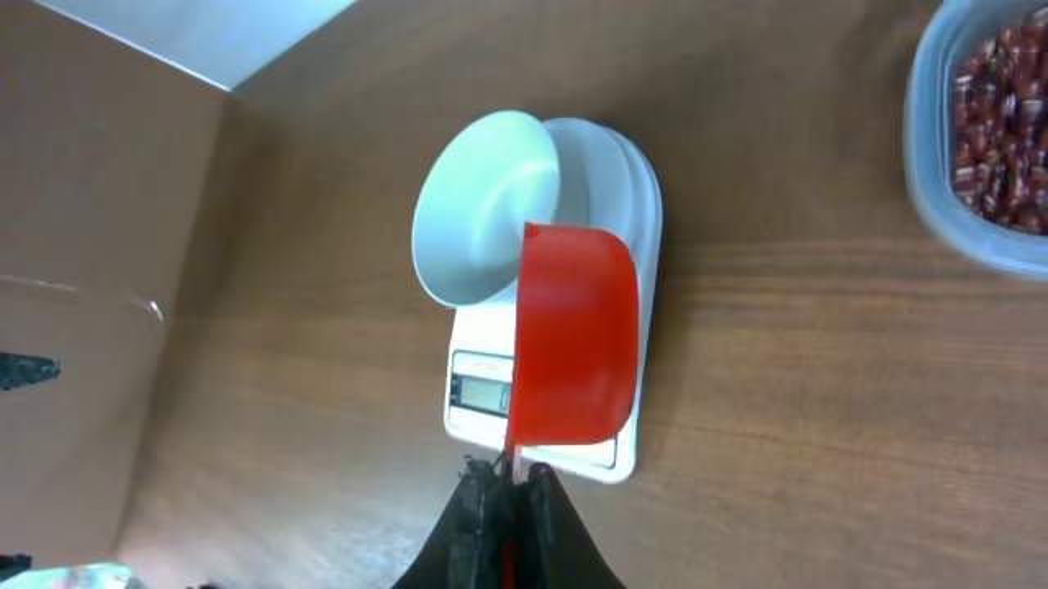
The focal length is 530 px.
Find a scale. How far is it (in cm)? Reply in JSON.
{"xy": [609, 185], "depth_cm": 31.2}
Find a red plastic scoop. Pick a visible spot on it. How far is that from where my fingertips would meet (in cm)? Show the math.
Where the fingertips would meet: pixel (518, 488), depth ≈ 9.5 cm
Red plastic scoop: pixel (577, 287), depth ≈ 9.8 cm
Ahead = object depth − fingertip depth = 9.8 − 9.5 = 0.3 cm
Right of the fingertips ≈ 1.1 cm
Down from the fingertips ≈ -3.6 cm
Total distance = √(ahead² + right² + down²) = √(0.3² + 1.1² + (-3.6)²) = 3.8 cm
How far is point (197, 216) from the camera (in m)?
0.927
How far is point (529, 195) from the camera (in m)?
0.348
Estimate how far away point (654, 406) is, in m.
0.306
